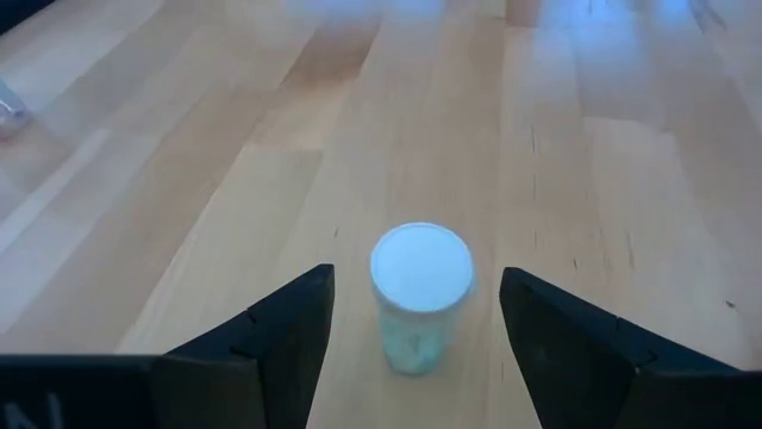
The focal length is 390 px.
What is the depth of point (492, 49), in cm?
27.2
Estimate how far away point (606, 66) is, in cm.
25.7
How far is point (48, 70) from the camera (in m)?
0.270
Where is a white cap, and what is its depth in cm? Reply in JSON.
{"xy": [422, 266], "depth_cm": 9.9}
